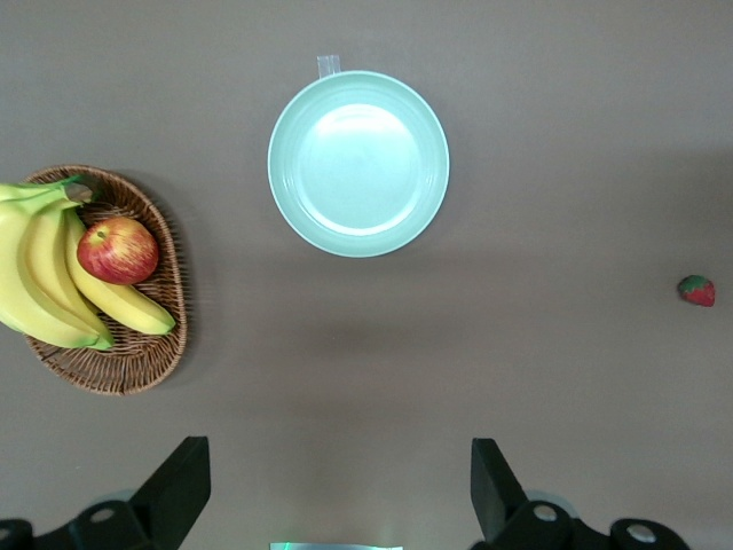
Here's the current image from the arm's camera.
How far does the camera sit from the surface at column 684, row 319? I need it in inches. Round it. 21
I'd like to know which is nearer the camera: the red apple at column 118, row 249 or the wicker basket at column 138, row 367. red apple
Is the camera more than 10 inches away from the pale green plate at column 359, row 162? Yes.
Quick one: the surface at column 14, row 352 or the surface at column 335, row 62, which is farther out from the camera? surface at column 14, row 352
